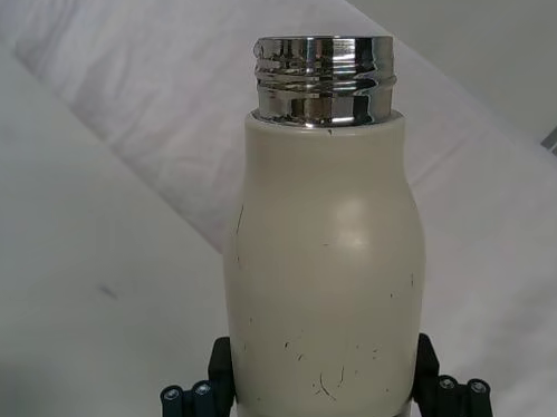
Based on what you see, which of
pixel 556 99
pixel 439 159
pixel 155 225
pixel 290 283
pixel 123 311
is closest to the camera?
pixel 290 283

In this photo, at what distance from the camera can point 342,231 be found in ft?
0.391

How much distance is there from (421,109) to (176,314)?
0.318 metres

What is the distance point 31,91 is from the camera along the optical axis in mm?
561

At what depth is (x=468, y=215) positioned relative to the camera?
44.9 centimetres

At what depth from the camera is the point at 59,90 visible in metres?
0.650

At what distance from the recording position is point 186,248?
48.7cm

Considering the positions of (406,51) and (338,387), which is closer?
(338,387)

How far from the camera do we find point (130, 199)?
49.9cm

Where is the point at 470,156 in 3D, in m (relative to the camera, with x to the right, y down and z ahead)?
(0.198, -0.053, 0.440)

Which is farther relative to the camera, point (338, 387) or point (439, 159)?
point (439, 159)

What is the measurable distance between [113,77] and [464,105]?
455 millimetres

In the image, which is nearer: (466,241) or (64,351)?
(64,351)

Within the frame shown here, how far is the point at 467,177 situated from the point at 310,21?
244 millimetres

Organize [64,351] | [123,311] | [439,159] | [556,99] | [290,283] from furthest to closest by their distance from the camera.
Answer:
[556,99]
[439,159]
[123,311]
[64,351]
[290,283]

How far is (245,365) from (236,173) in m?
0.423

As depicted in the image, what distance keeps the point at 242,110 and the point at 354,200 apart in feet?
1.443

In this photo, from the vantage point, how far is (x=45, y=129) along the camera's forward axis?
511 mm

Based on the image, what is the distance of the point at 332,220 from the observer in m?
0.119

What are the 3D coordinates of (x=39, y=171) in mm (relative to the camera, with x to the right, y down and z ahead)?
(-236, -37, 448)

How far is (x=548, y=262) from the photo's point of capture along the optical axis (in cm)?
42.6

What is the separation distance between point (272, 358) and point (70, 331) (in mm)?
245

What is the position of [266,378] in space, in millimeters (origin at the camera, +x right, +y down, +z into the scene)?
(-4, 54, 139)
